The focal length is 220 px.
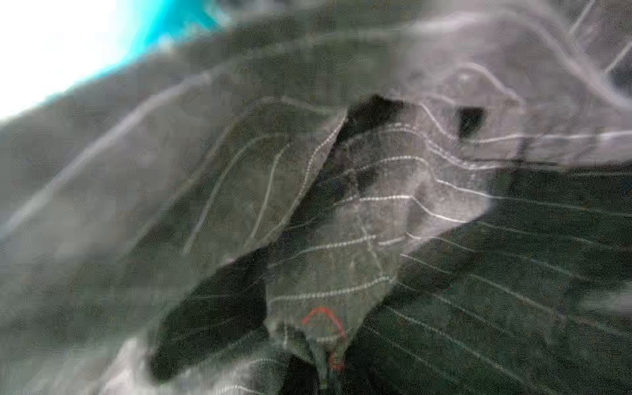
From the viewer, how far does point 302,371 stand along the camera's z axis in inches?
2.44

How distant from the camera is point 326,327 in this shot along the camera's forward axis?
0.262 ft

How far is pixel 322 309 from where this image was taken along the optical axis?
0.086 m

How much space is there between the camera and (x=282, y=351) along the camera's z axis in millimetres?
88

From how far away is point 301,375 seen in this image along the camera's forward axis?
2.39 inches
